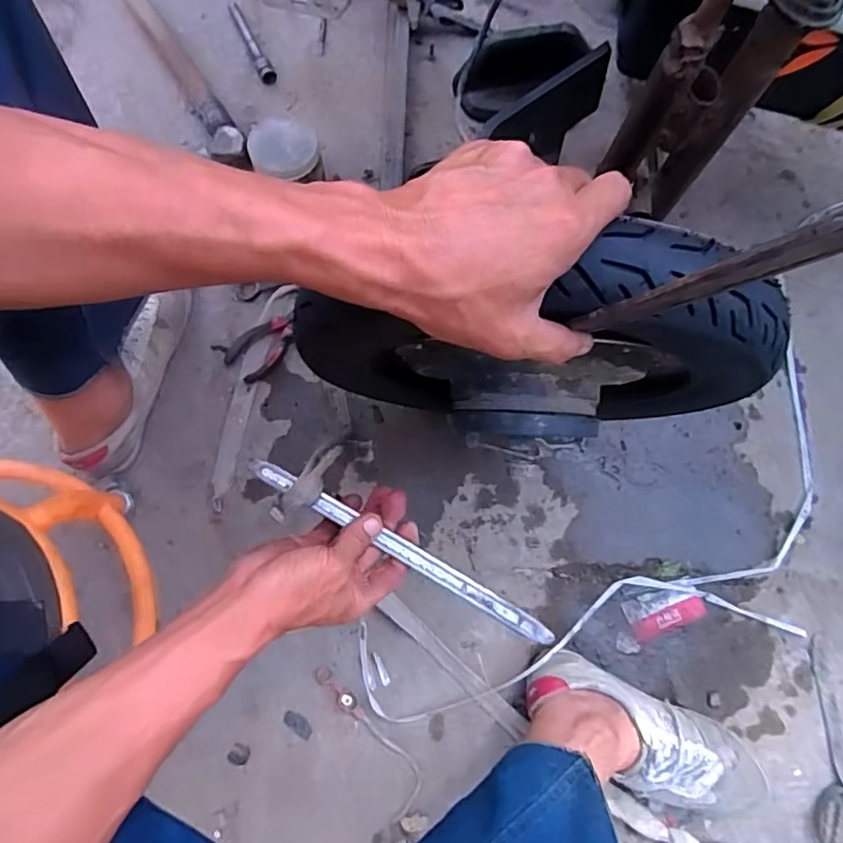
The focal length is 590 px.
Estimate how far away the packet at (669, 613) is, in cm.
71.5
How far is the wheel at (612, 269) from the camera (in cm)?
44.5
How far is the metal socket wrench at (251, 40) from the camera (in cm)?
82.0
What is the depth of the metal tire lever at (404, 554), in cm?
49.3
